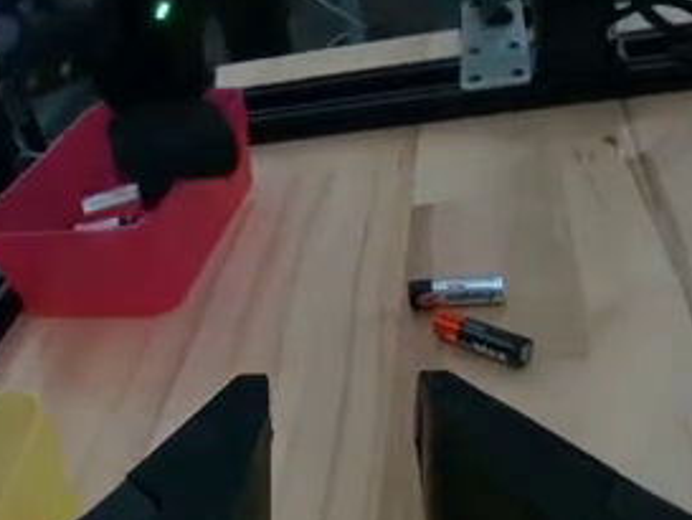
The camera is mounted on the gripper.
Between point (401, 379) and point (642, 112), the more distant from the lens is point (642, 112).
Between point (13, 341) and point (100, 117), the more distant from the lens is point (100, 117).
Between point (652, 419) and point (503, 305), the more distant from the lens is point (503, 305).
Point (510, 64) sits 0.621 m from the camera.
